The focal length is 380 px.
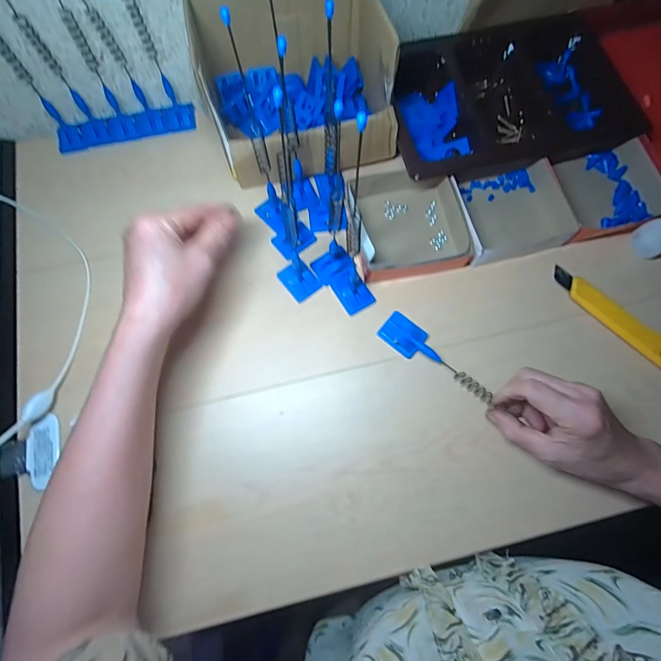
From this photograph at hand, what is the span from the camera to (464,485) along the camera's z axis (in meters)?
0.377

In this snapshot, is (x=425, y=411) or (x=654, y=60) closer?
(x=425, y=411)

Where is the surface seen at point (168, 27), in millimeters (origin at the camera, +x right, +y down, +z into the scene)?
(-181, -337, 421)

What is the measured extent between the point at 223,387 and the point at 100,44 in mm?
406

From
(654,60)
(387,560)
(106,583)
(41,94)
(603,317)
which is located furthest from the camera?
(654,60)

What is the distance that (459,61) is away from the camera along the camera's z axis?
0.467 metres

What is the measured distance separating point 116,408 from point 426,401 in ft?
0.922

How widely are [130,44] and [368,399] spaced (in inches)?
18.87

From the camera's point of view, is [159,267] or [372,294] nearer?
[159,267]

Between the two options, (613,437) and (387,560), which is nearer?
(613,437)

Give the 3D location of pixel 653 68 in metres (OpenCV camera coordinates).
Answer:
(0.446, -0.362, 0.522)

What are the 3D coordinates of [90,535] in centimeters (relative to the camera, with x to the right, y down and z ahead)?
(-15.8, 13.5, 24.9)

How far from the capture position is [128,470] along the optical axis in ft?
0.905

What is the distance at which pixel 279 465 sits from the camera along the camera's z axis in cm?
37.4

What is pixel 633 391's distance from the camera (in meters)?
0.387

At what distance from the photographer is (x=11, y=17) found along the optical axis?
14.95 inches

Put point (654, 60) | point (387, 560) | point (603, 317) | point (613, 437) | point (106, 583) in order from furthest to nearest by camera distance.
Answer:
point (654, 60) > point (603, 317) > point (387, 560) > point (613, 437) > point (106, 583)

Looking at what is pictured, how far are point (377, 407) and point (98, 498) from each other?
249mm

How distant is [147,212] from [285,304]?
6.50 inches

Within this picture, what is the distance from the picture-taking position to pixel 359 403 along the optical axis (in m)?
0.393

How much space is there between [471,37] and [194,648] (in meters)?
1.089

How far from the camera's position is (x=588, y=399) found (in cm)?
31.2

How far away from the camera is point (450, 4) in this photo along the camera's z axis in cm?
46.4
